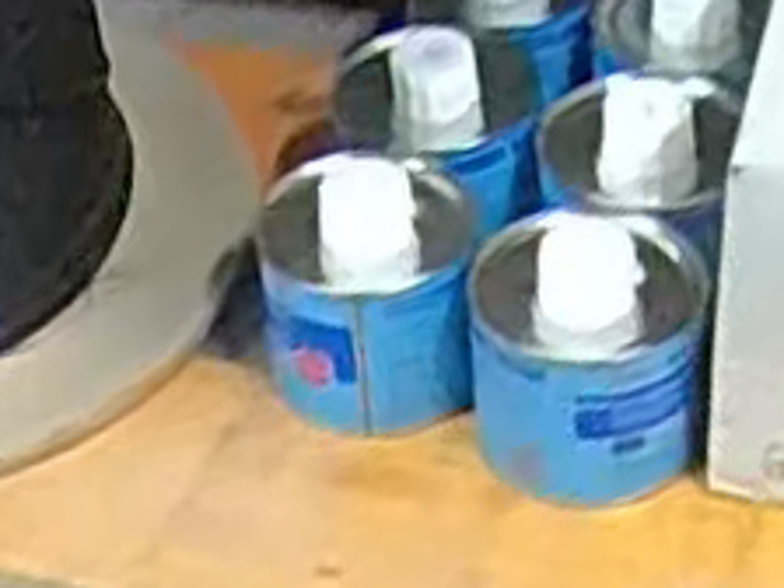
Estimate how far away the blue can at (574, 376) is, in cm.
91.1
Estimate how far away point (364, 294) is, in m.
0.908
